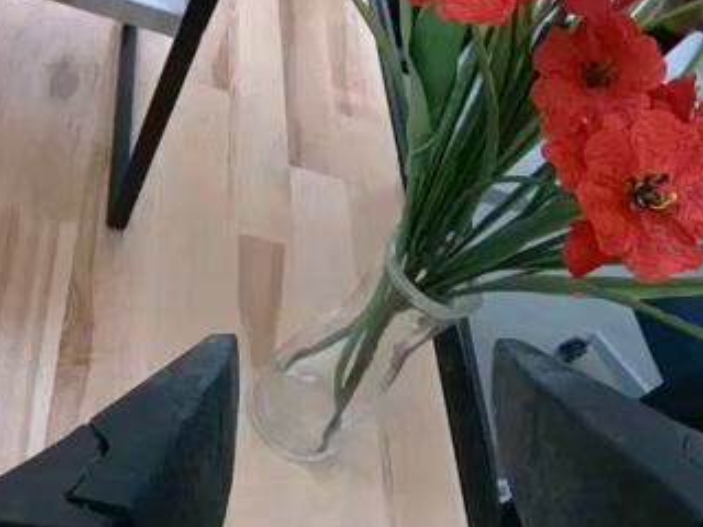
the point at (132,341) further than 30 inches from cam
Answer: Nope.
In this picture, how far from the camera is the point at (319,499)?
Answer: Approximately 14.4 inches.
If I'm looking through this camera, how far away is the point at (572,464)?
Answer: Approximately 3.2 inches.
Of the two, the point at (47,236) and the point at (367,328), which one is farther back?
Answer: The point at (47,236).
